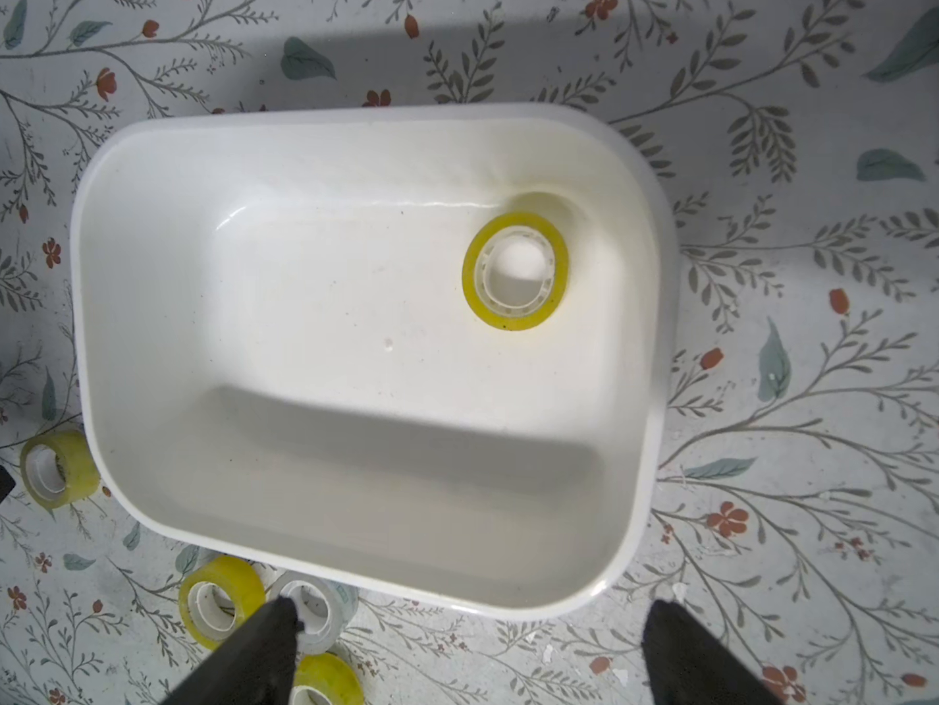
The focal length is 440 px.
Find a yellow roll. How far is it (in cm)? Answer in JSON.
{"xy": [57, 466], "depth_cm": 30.1}
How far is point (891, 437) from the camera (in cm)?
18.0
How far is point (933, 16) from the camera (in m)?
0.16
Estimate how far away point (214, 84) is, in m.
0.23
